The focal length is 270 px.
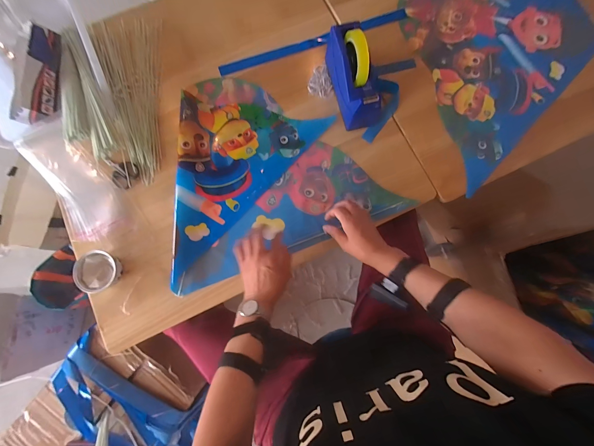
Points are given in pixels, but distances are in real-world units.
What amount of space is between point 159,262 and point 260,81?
49.7 cm

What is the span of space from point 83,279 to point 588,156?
1364 mm

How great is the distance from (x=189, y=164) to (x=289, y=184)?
0.762ft

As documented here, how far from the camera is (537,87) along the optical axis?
0.682 meters

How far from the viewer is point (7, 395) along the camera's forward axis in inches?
40.05

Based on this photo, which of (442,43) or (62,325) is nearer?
(442,43)

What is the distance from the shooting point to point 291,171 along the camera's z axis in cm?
62.3

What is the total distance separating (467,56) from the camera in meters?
0.689

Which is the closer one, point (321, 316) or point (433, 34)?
point (433, 34)

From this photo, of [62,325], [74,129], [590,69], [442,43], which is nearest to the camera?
[74,129]

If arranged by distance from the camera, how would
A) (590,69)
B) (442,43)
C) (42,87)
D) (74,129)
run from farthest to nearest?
(590,69), (442,43), (42,87), (74,129)

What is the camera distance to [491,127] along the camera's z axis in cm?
65.6

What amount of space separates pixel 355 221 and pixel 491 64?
1.923 ft

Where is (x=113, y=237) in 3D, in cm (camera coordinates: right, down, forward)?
(-40.6, 3.3, 59.4)

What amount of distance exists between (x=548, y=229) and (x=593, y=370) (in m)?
0.937

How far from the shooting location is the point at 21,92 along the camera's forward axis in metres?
0.550

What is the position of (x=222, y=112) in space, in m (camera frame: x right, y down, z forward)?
(-0.181, -0.269, 0.649)

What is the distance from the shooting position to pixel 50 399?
2.394ft

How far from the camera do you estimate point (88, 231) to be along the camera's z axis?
0.595 m

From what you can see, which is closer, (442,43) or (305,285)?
(442,43)

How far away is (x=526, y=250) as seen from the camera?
2.568ft

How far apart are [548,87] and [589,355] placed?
62.3 centimetres

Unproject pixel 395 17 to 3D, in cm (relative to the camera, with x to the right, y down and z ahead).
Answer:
(26.1, -54.5, 71.1)
